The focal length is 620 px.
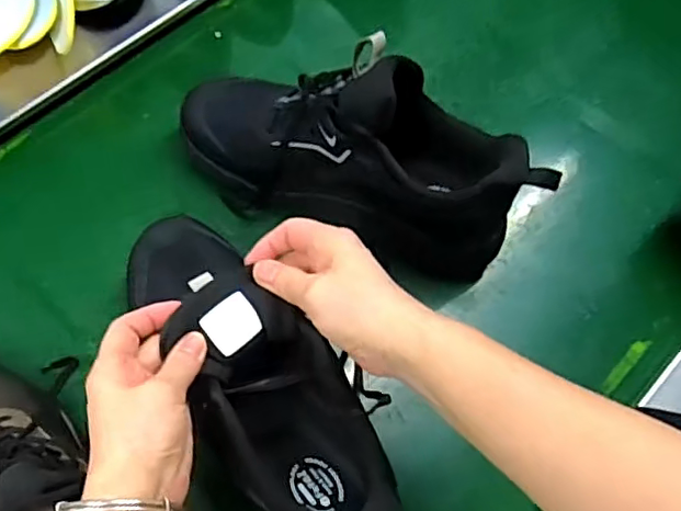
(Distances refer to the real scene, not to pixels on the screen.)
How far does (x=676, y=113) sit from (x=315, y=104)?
0.392m

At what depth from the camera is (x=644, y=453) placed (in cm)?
26.7

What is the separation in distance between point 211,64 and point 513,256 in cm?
35.9

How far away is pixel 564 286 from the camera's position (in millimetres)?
583

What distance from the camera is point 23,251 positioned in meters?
0.528

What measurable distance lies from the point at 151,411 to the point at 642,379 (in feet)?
1.346

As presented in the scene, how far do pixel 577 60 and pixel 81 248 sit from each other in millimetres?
538

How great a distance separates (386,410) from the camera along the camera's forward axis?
1.642 feet

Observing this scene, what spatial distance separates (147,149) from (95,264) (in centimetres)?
12.8

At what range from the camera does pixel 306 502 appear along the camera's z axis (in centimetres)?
42.9

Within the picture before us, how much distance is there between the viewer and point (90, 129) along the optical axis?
593mm

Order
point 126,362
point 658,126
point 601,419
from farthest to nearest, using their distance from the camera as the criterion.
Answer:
point 658,126
point 126,362
point 601,419

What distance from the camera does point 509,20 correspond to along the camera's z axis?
724 mm

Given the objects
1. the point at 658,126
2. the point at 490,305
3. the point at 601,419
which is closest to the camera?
the point at 601,419

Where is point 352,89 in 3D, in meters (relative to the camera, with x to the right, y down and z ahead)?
(0.007, -0.122, 0.473)

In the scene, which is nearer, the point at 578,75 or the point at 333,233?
the point at 333,233

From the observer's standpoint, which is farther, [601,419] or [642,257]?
[642,257]

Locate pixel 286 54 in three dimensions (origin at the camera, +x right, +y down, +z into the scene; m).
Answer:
(-0.059, -0.211, 0.671)

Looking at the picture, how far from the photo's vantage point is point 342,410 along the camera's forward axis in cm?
39.3

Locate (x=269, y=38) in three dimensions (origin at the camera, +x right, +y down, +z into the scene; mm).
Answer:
(-78, -229, 677)

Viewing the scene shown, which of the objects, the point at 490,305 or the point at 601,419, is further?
the point at 490,305

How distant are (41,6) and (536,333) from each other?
550 millimetres

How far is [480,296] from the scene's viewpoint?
1.881 ft
